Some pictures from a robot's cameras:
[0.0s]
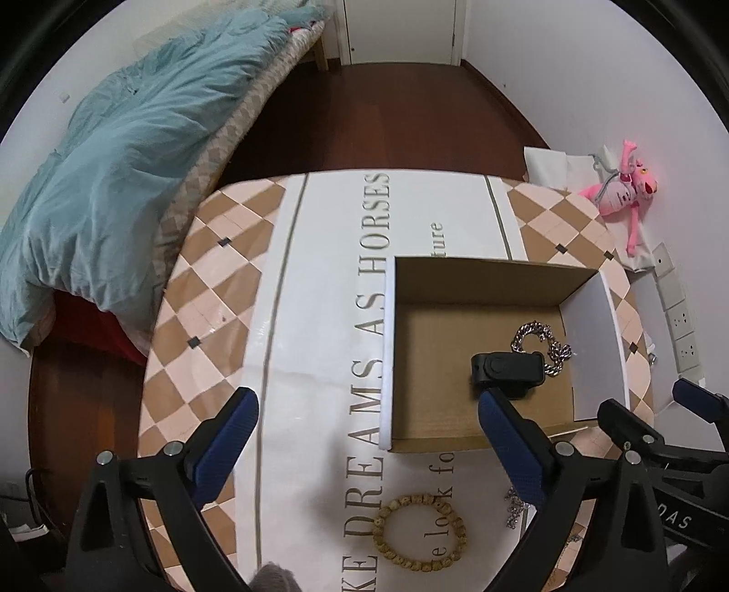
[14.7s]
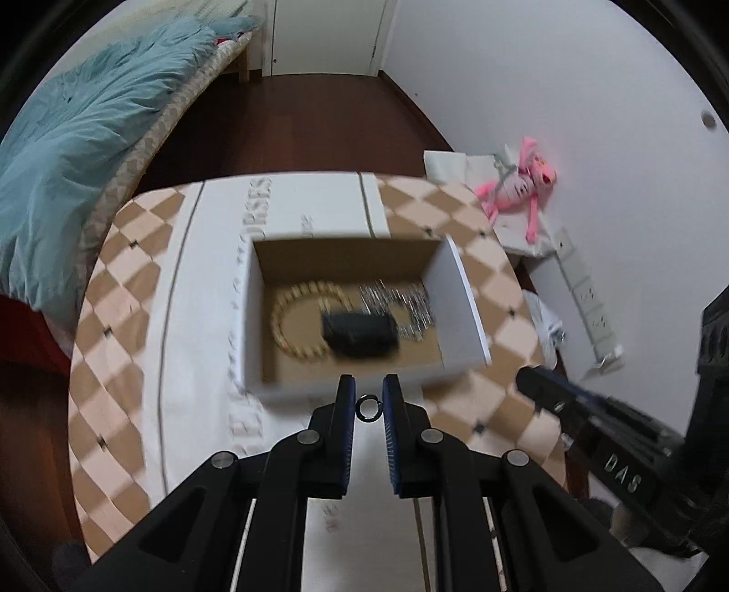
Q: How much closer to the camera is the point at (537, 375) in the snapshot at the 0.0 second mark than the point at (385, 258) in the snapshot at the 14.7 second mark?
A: 9.9 centimetres
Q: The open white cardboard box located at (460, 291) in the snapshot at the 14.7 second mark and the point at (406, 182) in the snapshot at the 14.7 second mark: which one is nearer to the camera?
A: The open white cardboard box located at (460, 291) in the snapshot at the 14.7 second mark
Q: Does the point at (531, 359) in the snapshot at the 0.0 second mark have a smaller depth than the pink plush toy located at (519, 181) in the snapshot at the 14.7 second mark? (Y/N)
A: Y
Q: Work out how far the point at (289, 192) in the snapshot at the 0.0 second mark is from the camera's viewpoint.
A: 31.1 centimetres
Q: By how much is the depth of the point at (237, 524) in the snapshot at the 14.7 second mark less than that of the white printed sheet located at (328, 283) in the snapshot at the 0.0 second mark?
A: 20.9 centimetres
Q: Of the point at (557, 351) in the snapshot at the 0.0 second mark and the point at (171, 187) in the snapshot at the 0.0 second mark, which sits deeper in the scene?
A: The point at (171, 187) in the snapshot at the 0.0 second mark
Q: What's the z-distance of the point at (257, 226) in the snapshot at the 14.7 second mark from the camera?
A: 30.2 centimetres
